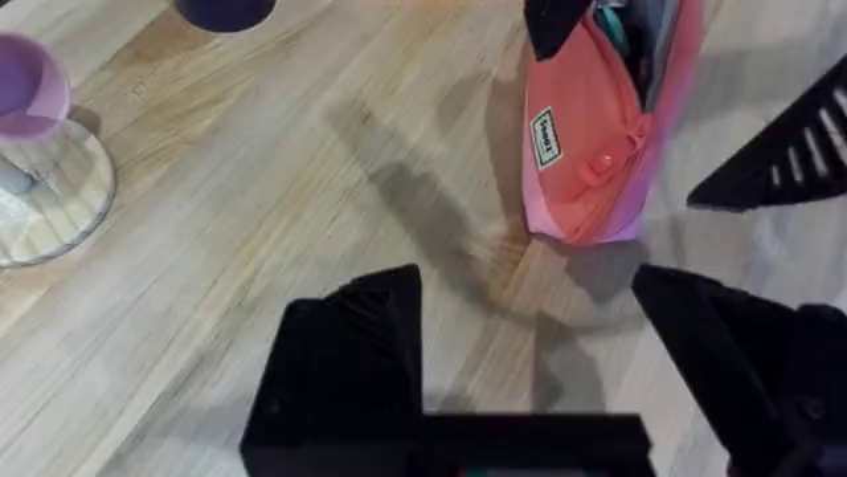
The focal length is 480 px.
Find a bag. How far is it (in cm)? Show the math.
Position in the image: (590, 151)
Endpoints: (524, 120), (671, 123)
Size in the image = √((671 - 524)² + (123 - 120)²) = 147 px
Physical size ≈ 9.1 cm
Distance from the camera = focal length · physical size / size in the image = 480 · 9.1 / 147 = 29.7 cm
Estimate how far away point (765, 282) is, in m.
0.341
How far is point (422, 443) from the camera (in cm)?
9.3
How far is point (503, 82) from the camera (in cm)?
37.5
